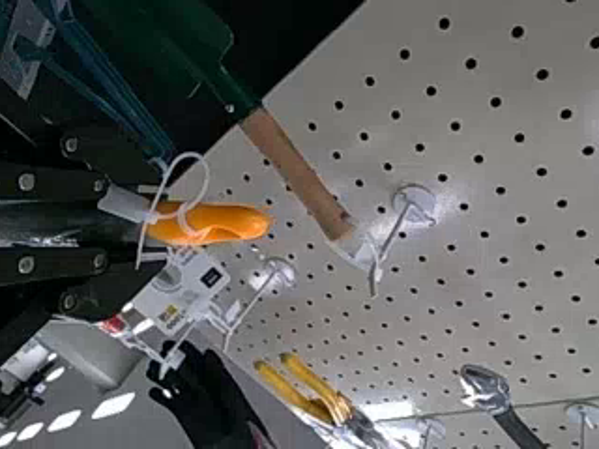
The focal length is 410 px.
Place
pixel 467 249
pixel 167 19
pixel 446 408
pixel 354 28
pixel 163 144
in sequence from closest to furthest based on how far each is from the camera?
1. pixel 167 19
2. pixel 354 28
3. pixel 163 144
4. pixel 467 249
5. pixel 446 408

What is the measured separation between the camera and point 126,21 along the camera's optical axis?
0.212 metres

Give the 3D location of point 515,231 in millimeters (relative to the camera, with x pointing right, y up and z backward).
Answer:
(159, -5, -286)

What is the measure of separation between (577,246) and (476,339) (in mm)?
137

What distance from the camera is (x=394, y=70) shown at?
0.840ft

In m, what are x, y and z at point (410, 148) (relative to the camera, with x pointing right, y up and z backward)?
(0.079, 0.054, -0.282)

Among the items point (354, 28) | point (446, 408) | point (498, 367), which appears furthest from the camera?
point (446, 408)

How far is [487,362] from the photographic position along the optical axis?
38.1 centimetres

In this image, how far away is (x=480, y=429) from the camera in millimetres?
454

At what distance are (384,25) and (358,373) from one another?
383 mm

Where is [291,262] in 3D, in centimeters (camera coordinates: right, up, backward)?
(-0.7, -3.8, -40.6)

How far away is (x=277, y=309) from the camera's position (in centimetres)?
46.3

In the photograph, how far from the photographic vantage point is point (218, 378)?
473mm

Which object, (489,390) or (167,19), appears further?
(489,390)

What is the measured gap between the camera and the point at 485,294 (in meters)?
0.333

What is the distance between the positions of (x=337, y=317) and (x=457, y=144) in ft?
0.758

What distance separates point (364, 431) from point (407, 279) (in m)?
0.160

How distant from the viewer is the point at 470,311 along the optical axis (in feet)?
1.148

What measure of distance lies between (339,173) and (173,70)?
0.144 m

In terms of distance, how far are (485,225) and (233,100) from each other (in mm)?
202

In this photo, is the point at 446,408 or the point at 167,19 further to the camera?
the point at 446,408

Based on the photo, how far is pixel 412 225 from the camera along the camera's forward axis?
1.051 ft

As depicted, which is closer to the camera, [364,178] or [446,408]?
[364,178]
